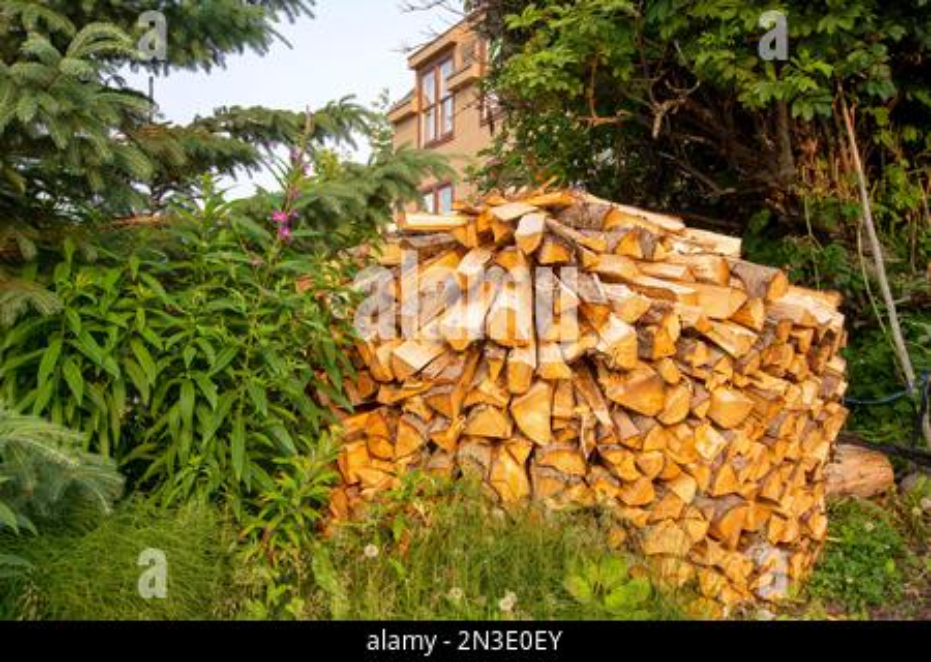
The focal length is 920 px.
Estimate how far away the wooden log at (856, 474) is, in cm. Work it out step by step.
Endpoints: (827, 471), (893, 470)
Real size ≈ 34.8 cm
Size in pixels = √((893 - 827)² + (471 - 470)²) = 66 px
Distance from the camera = focal length · real size / size in pixels = 920 · 34.8 / 66 = 485.1 cm
